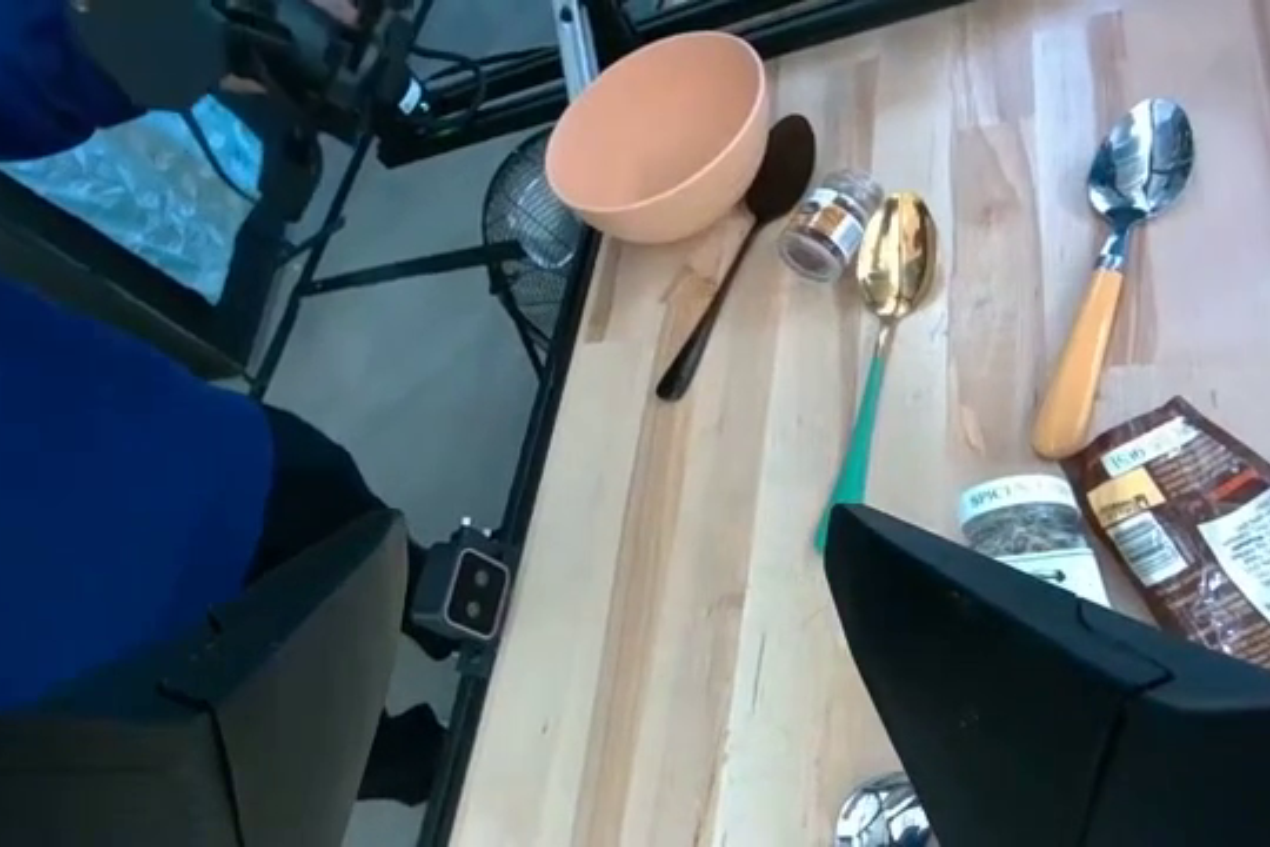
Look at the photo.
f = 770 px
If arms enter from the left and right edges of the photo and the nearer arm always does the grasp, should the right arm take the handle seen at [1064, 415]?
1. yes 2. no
1.

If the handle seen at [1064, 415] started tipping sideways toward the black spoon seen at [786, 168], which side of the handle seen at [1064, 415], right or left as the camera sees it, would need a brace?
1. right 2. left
2.

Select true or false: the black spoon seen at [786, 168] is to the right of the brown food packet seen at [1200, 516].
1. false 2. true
1.

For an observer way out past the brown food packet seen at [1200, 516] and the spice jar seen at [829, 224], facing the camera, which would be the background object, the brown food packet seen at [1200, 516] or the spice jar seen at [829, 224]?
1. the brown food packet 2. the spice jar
1.

